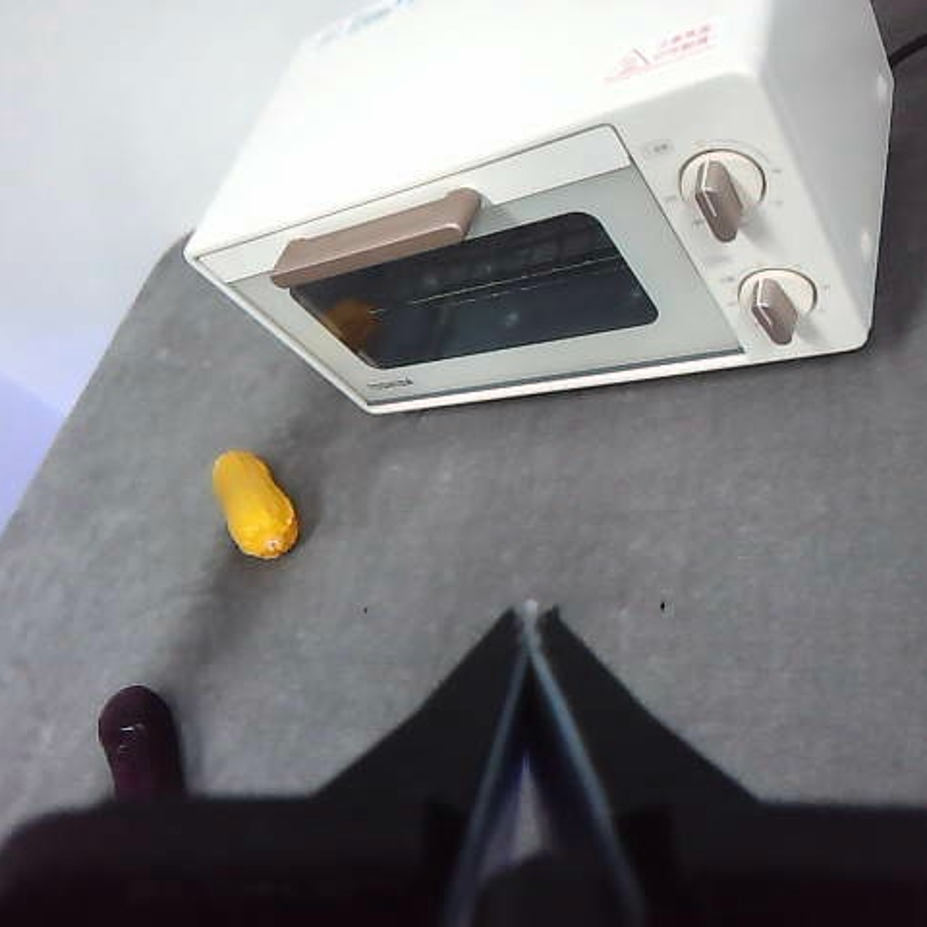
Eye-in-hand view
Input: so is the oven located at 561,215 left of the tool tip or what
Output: Nope
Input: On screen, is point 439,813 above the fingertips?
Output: Nope
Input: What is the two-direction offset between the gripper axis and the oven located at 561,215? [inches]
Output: 0.5 in right, 1.2 in up
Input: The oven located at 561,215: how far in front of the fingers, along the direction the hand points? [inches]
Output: Approximately 12.8 in
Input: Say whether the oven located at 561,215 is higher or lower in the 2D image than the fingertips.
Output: Higher
